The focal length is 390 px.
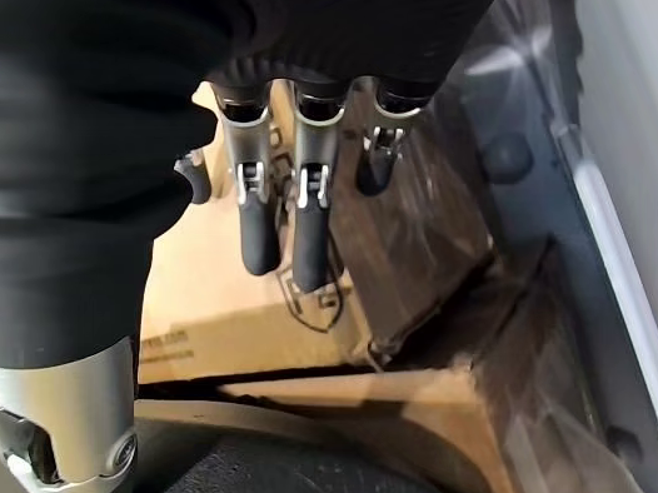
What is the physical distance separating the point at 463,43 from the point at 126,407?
0.10m

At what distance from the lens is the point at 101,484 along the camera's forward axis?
80 millimetres

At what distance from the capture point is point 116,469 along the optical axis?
0.264 ft

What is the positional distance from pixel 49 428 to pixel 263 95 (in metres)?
0.10

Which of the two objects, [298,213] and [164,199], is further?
[298,213]

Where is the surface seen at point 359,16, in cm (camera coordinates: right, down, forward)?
(0.5, -4.0, 7.2)

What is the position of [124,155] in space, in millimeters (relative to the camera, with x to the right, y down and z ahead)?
(-27, -12, 50)

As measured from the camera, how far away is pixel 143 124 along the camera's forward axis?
5.0 cm

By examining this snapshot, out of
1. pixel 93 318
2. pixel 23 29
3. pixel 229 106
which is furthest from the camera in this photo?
pixel 229 106

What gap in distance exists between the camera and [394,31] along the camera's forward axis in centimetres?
7.8

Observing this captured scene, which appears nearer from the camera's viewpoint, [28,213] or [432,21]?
[28,213]

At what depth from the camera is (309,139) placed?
0.14 m

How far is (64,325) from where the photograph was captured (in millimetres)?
57

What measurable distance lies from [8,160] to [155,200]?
0.02 metres

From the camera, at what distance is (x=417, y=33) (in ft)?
0.26

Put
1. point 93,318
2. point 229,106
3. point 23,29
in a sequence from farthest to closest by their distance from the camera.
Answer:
point 229,106, point 93,318, point 23,29

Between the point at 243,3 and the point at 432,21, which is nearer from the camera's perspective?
the point at 243,3

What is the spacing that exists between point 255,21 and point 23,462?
0.288ft

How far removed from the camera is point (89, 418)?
6.9cm

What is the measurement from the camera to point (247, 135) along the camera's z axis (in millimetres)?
135

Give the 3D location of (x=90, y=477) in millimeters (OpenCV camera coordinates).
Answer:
(-50, 48, 77)
